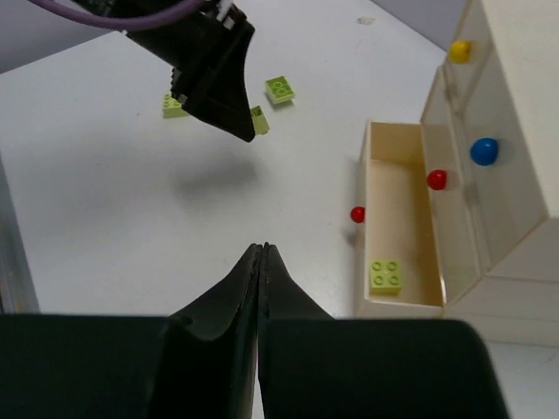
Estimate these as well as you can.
**Distance of the spot at pixel <392, 145> from the lens? Reply in plain English.**
Estimated at 473 mm.

**What's the straight distance from the spot at pixel <350, 255> over to the spot at pixel <527, 329>? Reply in plain English.**
Somewhere around 183 mm.

**Estimate depth: the spot at pixel <310, 29>. Reply in plain English.**
Its depth is about 678 mm.

**Where along the depth axis is the spot at pixel <484, 294>, counting from the camera? Reply in plain English.**
274 mm or so.

